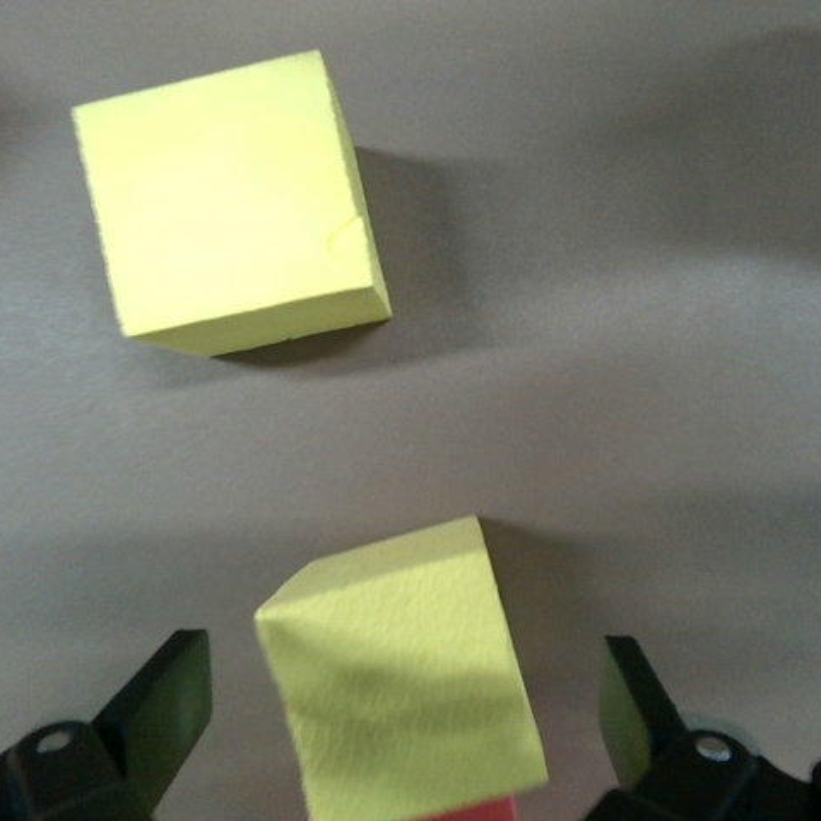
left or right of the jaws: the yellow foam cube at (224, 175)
left
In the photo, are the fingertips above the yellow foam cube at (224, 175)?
no
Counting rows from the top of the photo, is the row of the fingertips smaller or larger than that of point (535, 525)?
larger
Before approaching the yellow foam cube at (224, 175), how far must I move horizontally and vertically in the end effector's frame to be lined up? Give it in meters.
left 0.045 meters and up 0.122 meters
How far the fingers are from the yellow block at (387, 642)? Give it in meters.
approximately 0.010 meters
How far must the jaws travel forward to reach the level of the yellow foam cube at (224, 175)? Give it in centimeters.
approximately 0.8 centimeters
